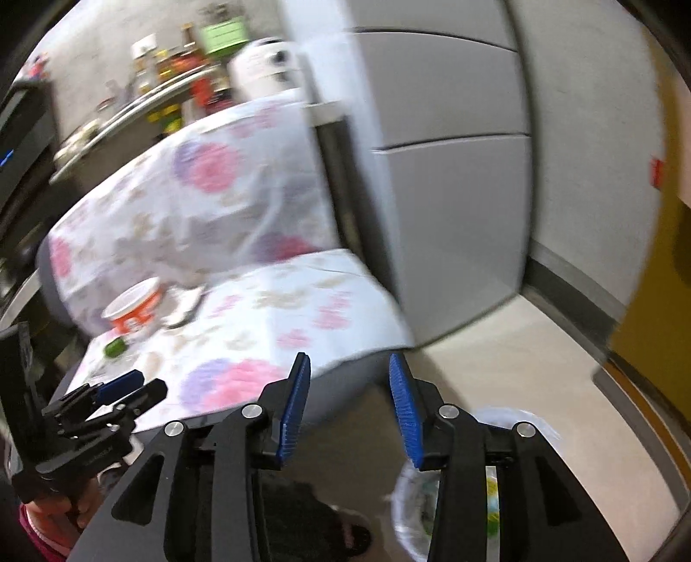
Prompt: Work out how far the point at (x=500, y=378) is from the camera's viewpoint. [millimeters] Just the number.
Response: 662

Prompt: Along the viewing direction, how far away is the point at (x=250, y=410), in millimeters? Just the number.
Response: 74

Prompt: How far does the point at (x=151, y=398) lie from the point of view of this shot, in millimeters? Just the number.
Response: 161

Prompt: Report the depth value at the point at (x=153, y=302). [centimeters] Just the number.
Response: 41.0

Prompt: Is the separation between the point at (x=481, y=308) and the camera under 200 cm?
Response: Yes.

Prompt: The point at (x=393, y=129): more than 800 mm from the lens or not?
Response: No.

